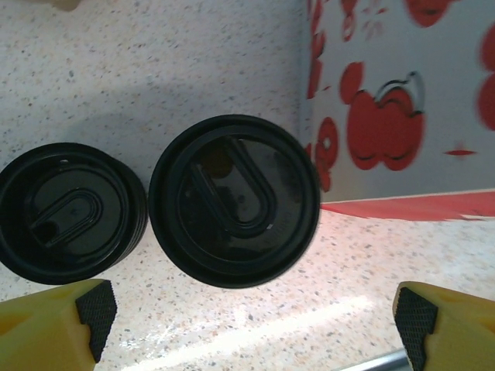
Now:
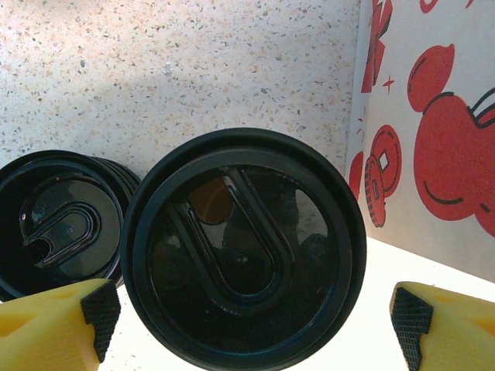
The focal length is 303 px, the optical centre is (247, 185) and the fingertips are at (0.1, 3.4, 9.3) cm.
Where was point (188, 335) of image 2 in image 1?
[206, 252]
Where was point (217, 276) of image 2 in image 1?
[224, 211]
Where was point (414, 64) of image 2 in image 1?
[341, 74]
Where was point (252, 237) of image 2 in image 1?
[247, 184]
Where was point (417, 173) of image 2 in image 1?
[349, 145]
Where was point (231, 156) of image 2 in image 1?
[231, 129]
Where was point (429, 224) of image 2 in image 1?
[357, 176]
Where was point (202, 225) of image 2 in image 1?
[212, 178]
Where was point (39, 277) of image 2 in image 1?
[47, 255]
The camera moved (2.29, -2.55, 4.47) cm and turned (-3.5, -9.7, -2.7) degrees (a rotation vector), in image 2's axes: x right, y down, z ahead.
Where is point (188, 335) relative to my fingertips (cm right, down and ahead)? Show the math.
Match in image 1: (206, 252)
Lens distortion: small
Corrected for the turn = (206, 252) rotated by (3.5, 9.7, 2.7) degrees = (255, 232)
Shift in y = 232 − 335 = -103 px
Pixels from centre = 232 − 185 = 47 px
Depth = (focal length × move down − pixels from centre × move ahead) / shift = (303 × (-2.55) − 47 × 4.47) / (-103) = (-772.65 − 210.09) / (-103) = -982.74 / (-103) = 9.5 cm
Right of the camera = (x − centre x) × depth / focal length = (188 − 247) × 9.5 / 303 = -1.8 cm
Down from the camera = (y − centre y) × depth / focal length = (335 − 185) × 9.5 / 303 = 4.7 cm
Offset = (right, down, depth) − fingertips = (-1.8, 4.7, 9.5) − (0.1, 3.4, 9.3) = (-1.9, 1.3, 0.2) cm
If I closed now, would that point be between the fingertips? maybe
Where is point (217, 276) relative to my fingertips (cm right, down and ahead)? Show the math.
Match in image 1: (224, 211)
Lens distortion: small
Corrected for the turn = (224, 211) rotated by (3.5, 9.7, 2.7) degrees = (275, 193)
Shift in y = 193 − 276 = -83 px
Pixels from centre = 193 − 185 = 8 px
Depth = (focal length × move down − pixels from centre × move ahead) / shift = (303 × (-2.55) − 8 × 4.47) / (-83) = (-772.65 − 35.76) / (-83) = -808.41 / (-83) = 9.7 cm
Right of the camera = (x − centre x) × depth / focal length = (217 − 247) × 9.7 / 303 = -1.0 cm
Down from the camera = (y − centre y) × depth / focal length = (276 − 185) × 9.7 / 303 = 2.9 cm
Offset = (right, down, depth) − fingertips = (-1.0, 2.9, 9.7) − (0.1, 3.4, 9.3) = (-1.1, -0.5, 0.4) cm
If I closed now, would that point be between the fingertips? maybe
